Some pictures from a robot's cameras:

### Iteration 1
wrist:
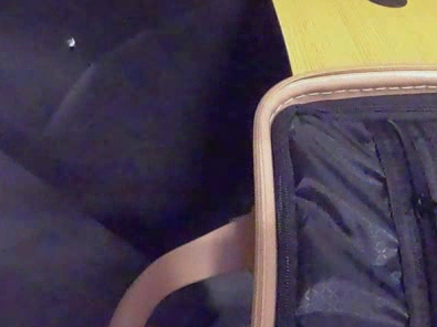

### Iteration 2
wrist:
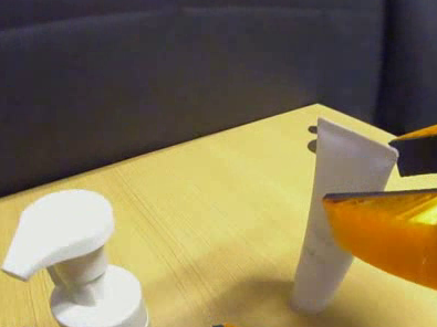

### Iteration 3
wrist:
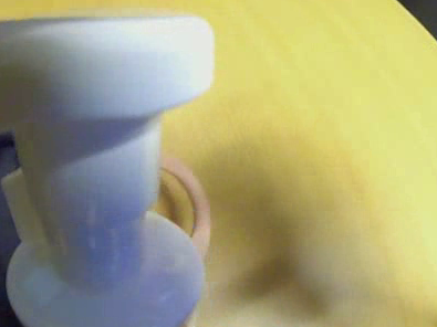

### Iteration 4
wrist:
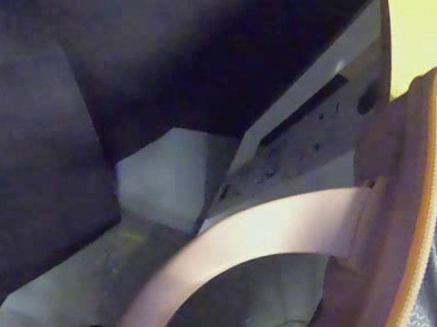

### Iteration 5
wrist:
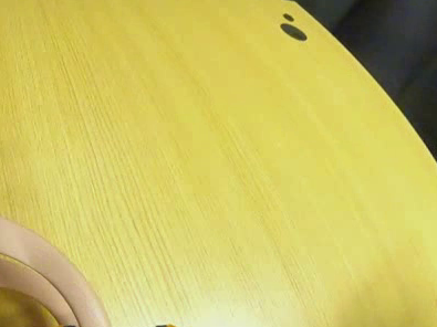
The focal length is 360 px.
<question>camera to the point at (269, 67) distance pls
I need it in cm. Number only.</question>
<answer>50.0</answer>
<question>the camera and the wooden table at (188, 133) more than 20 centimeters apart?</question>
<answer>yes</answer>
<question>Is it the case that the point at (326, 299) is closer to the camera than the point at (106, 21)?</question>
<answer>yes</answer>
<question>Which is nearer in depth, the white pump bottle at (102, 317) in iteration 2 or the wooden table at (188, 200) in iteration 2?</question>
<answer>white pump bottle</answer>
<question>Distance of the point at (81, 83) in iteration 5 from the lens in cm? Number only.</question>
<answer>34.0</answer>
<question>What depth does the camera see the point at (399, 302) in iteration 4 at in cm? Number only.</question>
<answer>9.0</answer>
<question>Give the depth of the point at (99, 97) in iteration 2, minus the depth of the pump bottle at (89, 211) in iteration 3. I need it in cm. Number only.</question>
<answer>32.5</answer>
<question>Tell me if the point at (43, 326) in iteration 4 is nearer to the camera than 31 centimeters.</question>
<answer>no</answer>
